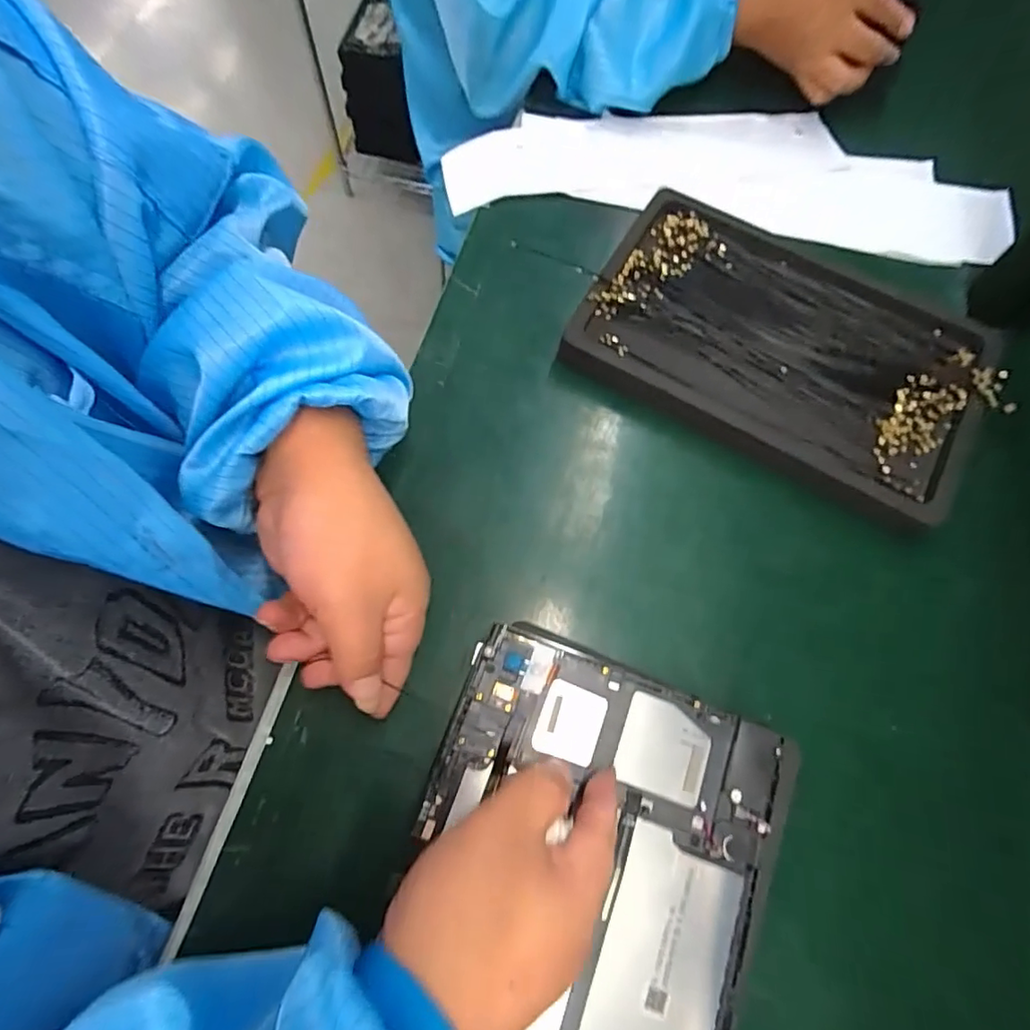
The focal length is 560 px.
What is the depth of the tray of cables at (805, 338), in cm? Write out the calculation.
Edges: (593, 280), (971, 443)
Physical size: about 26.3 cm
Apparent size = sqrt((971 - 593)^2 + (443 - 280)^2) = 412 px
Distance = focal length * physical size / apparent size = 560 * 26.3 / 412 = 35.7 cm
